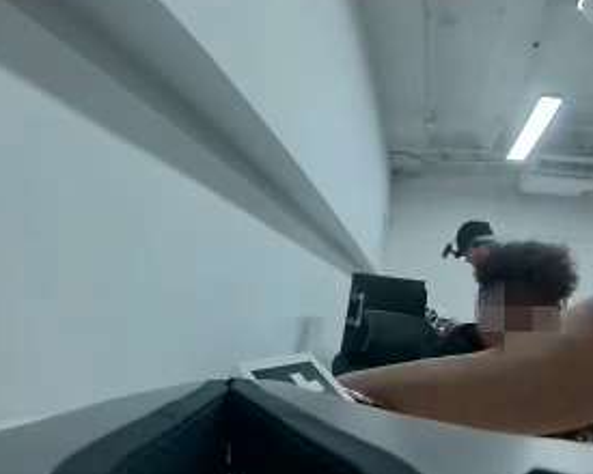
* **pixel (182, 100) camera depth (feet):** 2
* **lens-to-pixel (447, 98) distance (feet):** 12
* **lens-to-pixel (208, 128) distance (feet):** 3
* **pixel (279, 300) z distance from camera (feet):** 5
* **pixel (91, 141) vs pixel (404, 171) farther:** pixel (404, 171)
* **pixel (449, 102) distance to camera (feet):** 12
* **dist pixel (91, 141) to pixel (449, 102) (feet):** 13
